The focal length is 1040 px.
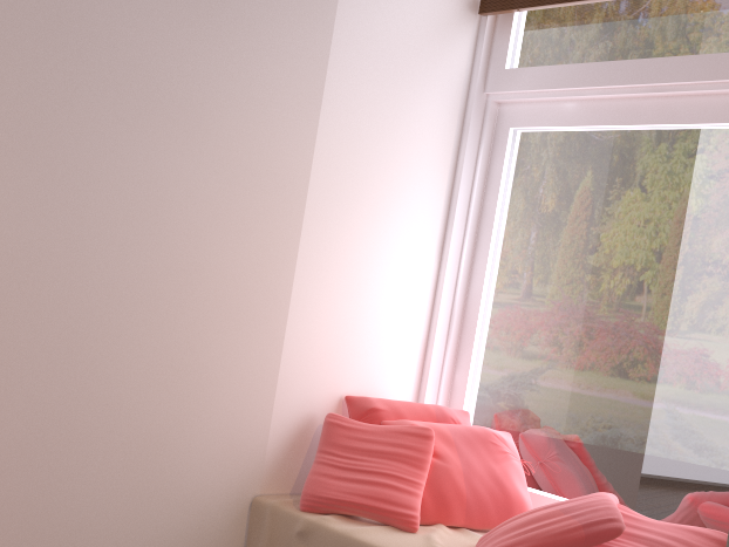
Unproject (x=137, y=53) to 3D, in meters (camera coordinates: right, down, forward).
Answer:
(-0.59, -0.57, 2.74)

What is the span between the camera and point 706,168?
2914mm

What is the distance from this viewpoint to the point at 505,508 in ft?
9.73

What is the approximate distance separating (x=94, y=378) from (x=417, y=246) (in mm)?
1138

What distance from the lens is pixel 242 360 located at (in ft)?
9.63

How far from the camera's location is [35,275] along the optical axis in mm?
2634

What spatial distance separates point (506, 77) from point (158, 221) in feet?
4.14

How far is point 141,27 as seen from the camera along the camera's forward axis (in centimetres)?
274

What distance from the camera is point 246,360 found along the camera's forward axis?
294 centimetres

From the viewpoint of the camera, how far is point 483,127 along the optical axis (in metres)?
3.45

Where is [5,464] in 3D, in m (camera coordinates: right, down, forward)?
(-0.92, 0.49, 2.62)

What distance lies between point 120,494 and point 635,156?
5.77ft

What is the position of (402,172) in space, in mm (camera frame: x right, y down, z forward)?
(118, -312, 3262)

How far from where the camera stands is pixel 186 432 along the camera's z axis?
2.86 metres

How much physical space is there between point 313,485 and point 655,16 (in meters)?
1.65

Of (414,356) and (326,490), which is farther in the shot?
(414,356)

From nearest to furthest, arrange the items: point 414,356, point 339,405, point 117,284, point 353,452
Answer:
point 117,284
point 353,452
point 339,405
point 414,356

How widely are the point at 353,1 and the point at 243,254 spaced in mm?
808

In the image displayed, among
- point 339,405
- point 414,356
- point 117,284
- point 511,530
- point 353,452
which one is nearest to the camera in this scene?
point 511,530

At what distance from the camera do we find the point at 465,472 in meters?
2.98

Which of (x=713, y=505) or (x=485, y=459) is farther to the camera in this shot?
(x=485, y=459)

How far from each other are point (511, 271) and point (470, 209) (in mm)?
253

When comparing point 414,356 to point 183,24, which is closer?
point 183,24
